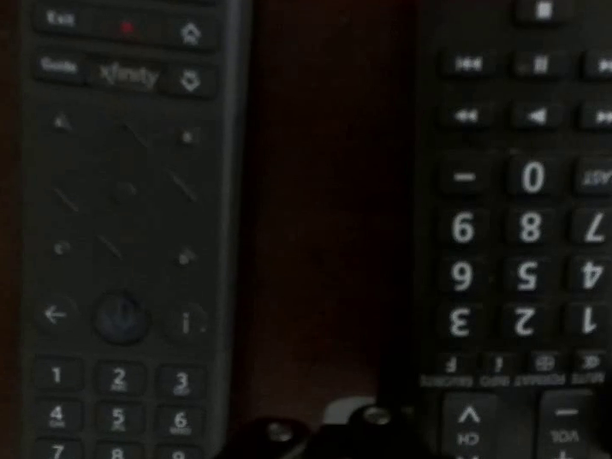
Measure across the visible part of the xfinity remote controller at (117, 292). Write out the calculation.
True size ≈ 4.4 cm
Endpoints: (21, 292), (234, 292)
Size in the image = 234 - 21 = 213 px
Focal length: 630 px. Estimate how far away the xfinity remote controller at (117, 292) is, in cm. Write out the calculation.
Depth = focal length * true size / size in the image = 630 * 4.4 / 213 = 13.0 cm
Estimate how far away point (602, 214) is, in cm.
13.6
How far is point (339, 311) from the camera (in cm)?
16.4
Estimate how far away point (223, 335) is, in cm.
14.2
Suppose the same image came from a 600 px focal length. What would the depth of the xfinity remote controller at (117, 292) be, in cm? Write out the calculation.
Depth = focal length * true size / size in the image = 600 * 4.4 / 213 = 12.4 cm
